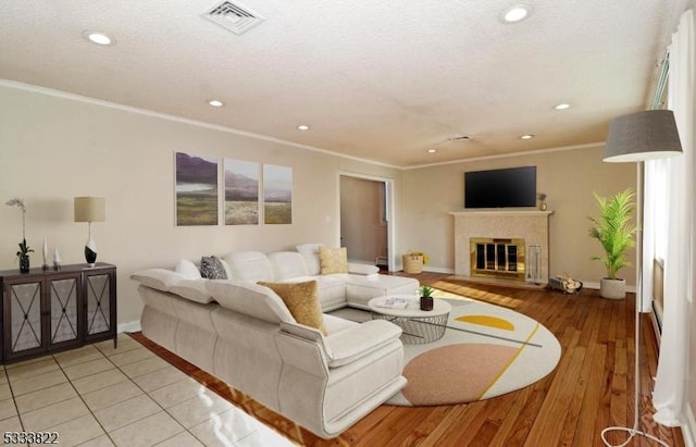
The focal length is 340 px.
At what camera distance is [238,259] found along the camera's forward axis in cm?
461

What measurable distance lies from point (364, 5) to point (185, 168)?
132 inches

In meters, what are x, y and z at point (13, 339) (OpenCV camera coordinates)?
(-2.88, 1.00, 2.94)

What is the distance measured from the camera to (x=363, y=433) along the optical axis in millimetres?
2076

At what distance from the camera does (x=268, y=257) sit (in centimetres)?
500

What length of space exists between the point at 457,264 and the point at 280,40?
636 centimetres

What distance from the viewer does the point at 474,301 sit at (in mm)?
5312

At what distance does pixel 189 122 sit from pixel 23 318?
2.77m

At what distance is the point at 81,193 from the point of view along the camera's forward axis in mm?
3691

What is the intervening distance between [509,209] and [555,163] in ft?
3.89

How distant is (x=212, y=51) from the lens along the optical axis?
267 cm

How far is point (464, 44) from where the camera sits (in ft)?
8.39

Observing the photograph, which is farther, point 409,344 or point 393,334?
point 409,344

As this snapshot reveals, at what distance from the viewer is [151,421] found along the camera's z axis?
2240 millimetres

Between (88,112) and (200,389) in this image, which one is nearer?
(200,389)

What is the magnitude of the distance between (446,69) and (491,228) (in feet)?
16.2

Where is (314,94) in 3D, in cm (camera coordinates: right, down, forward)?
(-34, -135, 355)

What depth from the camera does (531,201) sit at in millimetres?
6801

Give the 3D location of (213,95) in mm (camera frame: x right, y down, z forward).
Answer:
(-1411, -1348, 3592)

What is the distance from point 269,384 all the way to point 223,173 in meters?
3.45

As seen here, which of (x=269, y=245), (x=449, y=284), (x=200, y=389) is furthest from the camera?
(x=449, y=284)

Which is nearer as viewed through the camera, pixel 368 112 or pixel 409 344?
pixel 409 344

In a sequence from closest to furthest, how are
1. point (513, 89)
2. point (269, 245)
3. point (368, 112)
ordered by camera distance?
1. point (513, 89)
2. point (368, 112)
3. point (269, 245)
